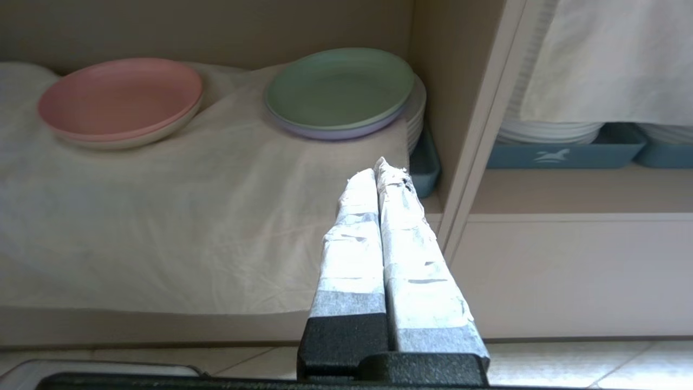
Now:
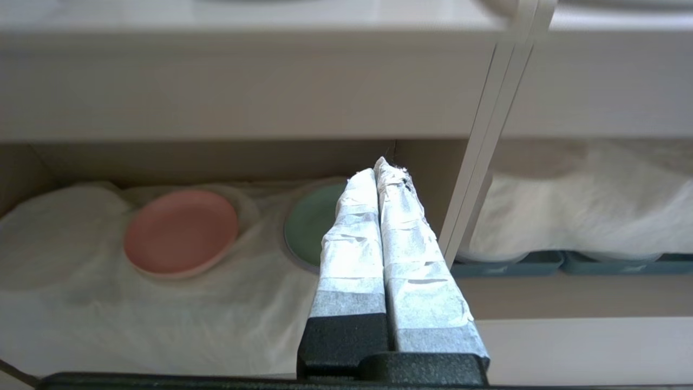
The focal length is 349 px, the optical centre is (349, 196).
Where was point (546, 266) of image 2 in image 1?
[621, 148]
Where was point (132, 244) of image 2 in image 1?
[53, 109]
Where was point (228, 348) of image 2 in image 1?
[185, 256]
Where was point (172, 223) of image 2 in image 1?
[116, 95]
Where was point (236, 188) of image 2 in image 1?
[206, 65]
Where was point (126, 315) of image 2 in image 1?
[37, 200]
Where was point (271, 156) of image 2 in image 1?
[253, 32]
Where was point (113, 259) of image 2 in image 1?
[27, 132]
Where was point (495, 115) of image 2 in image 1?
out of view
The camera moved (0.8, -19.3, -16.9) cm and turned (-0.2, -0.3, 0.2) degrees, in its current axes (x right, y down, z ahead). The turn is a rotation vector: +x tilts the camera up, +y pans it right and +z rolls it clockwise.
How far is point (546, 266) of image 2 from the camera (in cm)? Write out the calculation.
In image 1: (621, 148)
Lens distortion: small
Corrected for the turn = (621, 148) rotated by (0.2, 0.3, -0.2) degrees = (624, 146)
Shift in y = 146 - 266 = -120 px
Pixels from centre = 146 - 196 = -50 px
Depth = (focal length * move down - pixels from centre * move ahead) / shift = (349 * (-19.3) - (-50) * (-16.9)) / (-120) = (-6735.7 - 845) / (-120) = -7580.7 / (-120) = 63.2 cm
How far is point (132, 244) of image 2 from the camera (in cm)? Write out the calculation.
In image 1: (53, 109)
Lens distortion: small
Corrected for the turn = (53, 109) rotated by (0.2, 0.3, -0.2) degrees = (56, 109)
Shift in y = 109 - 244 = -135 px
Pixels from centre = 109 - 196 = -87 px
Depth = (focal length * move down - pixels from centre * move ahead) / shift = (349 * (-19.3) - (-87) * (-16.9)) / (-135) = (-6735.7 - 1470.3) / (-135) = -8206 / (-135) = 60.8 cm
